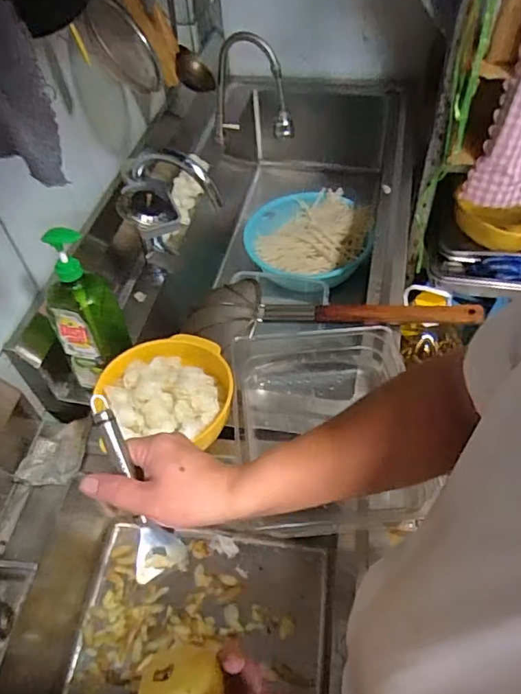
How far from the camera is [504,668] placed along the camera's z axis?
0.836 ft

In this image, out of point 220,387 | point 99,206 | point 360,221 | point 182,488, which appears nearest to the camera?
point 182,488

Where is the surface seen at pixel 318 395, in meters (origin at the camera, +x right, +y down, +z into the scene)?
(0.096, 0.080, 0.864)

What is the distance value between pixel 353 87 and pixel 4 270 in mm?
1222

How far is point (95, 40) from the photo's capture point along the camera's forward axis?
32.33 inches

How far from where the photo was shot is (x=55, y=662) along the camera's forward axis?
830 mm

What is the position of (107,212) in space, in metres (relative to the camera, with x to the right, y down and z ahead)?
(-0.295, -0.259, 1.008)

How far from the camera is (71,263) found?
0.751 metres

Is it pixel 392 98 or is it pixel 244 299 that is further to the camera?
pixel 392 98

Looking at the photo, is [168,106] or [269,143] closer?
[168,106]

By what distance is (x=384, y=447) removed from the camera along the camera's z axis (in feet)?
1.508

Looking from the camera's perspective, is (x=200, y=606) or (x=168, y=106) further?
(x=168, y=106)

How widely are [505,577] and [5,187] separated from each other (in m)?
0.915

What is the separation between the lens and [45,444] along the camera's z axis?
826mm

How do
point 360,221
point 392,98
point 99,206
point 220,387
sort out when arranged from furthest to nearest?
1. point 392,98
2. point 360,221
3. point 99,206
4. point 220,387

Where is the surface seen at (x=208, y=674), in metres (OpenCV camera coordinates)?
(-0.040, 0.254, 0.399)

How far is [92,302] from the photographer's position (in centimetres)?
78.9

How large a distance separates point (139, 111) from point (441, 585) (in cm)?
130.9

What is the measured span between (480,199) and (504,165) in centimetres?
9.2

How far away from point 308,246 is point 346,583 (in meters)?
0.922

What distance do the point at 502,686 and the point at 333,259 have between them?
121.7 centimetres

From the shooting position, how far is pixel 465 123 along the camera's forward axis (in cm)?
115.6

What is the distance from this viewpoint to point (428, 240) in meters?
1.473
